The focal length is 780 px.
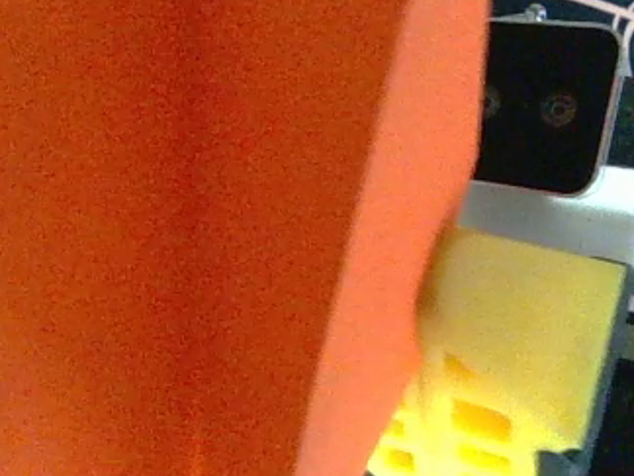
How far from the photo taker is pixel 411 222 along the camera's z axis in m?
0.106

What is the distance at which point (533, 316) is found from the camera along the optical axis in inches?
4.82

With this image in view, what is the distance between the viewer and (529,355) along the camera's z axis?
121 millimetres

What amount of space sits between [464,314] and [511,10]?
2.396 ft

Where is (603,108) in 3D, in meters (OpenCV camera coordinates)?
(0.069, -0.031, 0.199)

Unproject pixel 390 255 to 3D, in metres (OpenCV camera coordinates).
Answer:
(0.009, 0.002, 0.103)

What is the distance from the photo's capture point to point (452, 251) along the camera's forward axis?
119 millimetres

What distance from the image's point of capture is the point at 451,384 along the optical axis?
4.96 inches

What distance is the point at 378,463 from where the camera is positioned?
156mm

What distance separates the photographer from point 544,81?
0.666 feet

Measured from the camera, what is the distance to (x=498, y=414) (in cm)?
12.8

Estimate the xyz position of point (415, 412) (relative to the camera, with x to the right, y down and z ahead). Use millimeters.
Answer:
(17, 30, 137)

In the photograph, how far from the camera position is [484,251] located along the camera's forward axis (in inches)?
4.79
